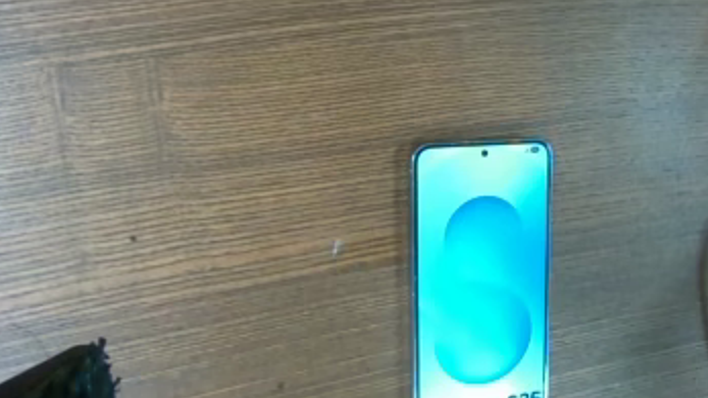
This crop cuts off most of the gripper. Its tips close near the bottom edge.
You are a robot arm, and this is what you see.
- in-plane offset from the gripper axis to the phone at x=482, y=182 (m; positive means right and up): (0.022, -0.077)
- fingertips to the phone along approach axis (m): 0.204
